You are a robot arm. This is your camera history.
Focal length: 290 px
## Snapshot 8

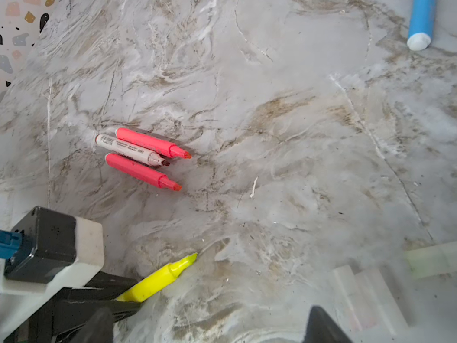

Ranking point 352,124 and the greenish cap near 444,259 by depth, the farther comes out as point 352,124.
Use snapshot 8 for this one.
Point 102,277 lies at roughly 24.8 centimeters from the camera.
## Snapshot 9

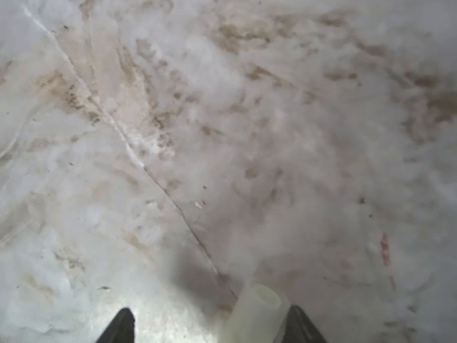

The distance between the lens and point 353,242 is 9.8 centimeters.
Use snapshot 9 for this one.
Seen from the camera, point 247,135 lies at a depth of 10.2 centimeters.
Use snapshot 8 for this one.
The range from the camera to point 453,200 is 20.1 centimeters.
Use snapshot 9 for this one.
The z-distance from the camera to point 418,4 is 8.9 centimeters.
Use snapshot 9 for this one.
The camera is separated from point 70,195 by 12.0 centimeters.
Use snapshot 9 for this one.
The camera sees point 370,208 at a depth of 9.6 centimeters.
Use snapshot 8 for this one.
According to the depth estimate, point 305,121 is 26.4 centimeters from the camera.
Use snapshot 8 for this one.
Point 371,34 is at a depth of 26.4 centimeters.
